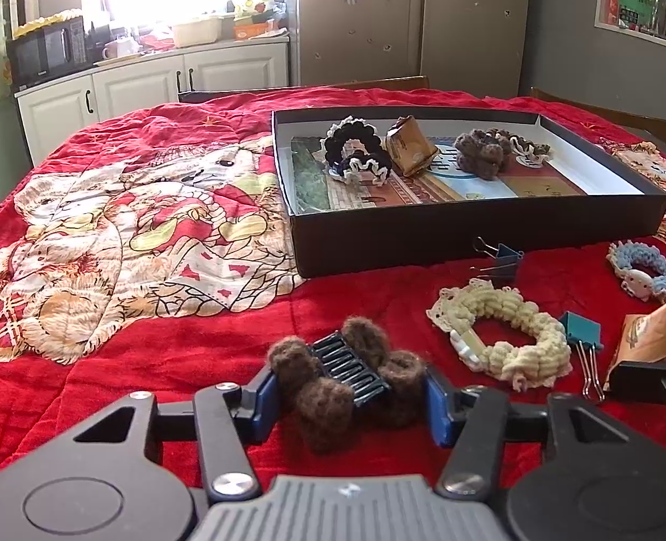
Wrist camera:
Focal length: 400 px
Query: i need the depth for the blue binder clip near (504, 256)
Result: 0.210 m.
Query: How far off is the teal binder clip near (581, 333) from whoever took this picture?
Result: 0.169 m.
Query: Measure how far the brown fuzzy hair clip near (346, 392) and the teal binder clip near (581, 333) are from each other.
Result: 0.128 m.
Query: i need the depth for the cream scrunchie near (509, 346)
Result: 0.161 m.
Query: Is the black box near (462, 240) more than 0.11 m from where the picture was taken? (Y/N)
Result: Y.
